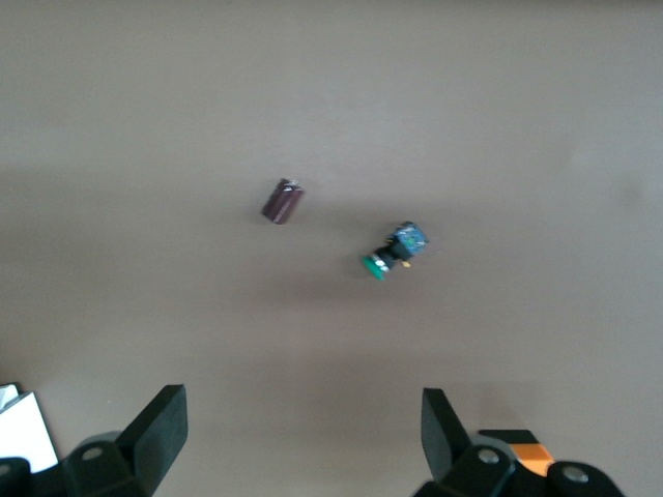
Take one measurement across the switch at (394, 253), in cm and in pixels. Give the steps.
Actual span ~ 7.9 cm
Opposite edges: (372, 273), (420, 231)
Span in pixels = sqrt((420 - 372)**2 + (273 - 231)**2) = 64 px
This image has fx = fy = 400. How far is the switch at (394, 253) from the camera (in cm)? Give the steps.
Depth = focal length * actual span / span in pixels = 400 * 7.9 / 64 = 49.4 cm
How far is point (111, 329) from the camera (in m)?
0.54
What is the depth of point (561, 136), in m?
0.49
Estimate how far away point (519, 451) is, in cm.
52.3
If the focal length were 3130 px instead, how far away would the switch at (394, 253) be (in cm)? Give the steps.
Depth = focal length * actual span / span in pixels = 3130 * 7.9 / 64 = 386.4 cm
